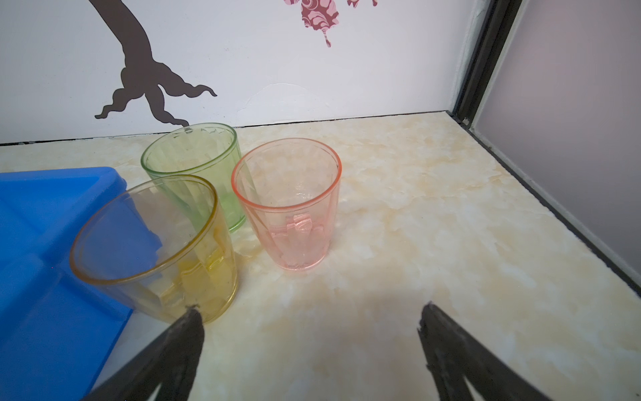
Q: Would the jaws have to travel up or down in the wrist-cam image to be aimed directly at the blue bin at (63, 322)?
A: Down.
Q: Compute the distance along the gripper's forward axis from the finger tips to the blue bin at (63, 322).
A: 2.7 cm.
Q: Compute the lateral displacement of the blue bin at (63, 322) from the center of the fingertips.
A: Left 14.8 cm.
